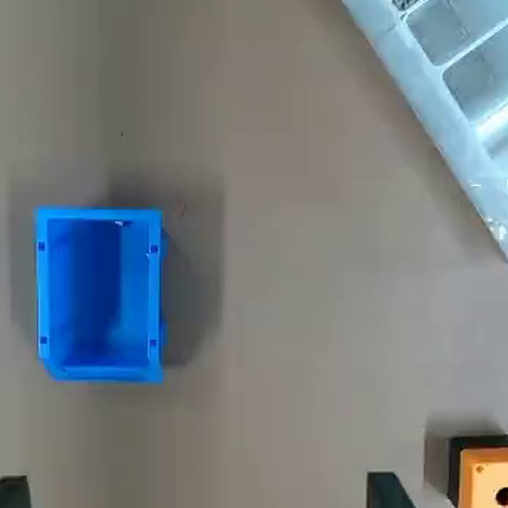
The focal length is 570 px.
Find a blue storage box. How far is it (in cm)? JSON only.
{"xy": [96, 253], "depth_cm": 59.8}
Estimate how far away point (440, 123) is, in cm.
54.4
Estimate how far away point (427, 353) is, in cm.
62.3
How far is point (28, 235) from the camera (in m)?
0.595
